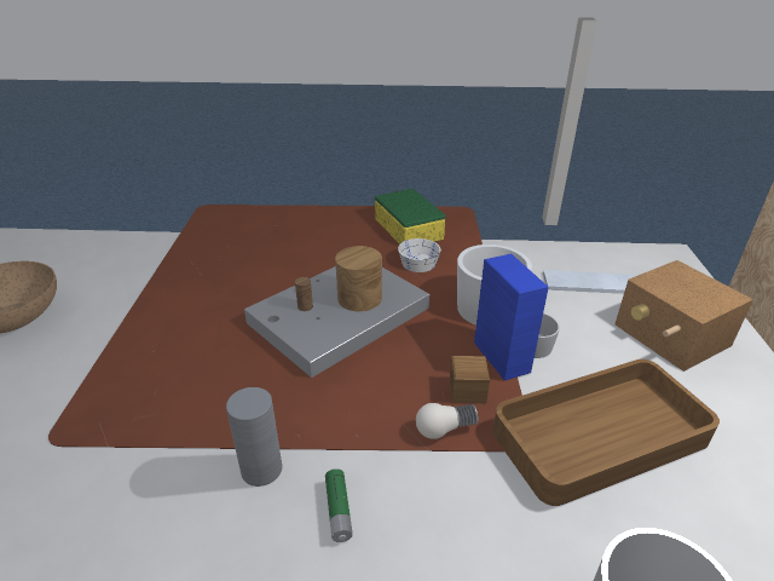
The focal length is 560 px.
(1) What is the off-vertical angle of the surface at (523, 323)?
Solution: 0°.
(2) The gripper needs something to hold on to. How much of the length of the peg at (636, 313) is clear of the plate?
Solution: 0.4 inches.
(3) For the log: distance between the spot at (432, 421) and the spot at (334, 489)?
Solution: 3.6 inches.
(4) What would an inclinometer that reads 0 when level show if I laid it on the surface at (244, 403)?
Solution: 0°.
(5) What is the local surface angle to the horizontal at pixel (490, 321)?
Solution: 90°.
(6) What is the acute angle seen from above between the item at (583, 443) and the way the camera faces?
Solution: 68°.
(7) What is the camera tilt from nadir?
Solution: 55°.
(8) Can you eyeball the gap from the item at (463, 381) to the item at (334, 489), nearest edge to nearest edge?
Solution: 4.6 inches.
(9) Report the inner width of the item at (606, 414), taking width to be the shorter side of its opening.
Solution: 3.0 inches.
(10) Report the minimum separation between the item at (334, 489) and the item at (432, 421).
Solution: 2.7 inches.
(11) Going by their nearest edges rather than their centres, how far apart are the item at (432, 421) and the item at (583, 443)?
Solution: 0.5 inches.
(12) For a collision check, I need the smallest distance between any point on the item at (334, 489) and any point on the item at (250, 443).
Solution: 1.4 inches.
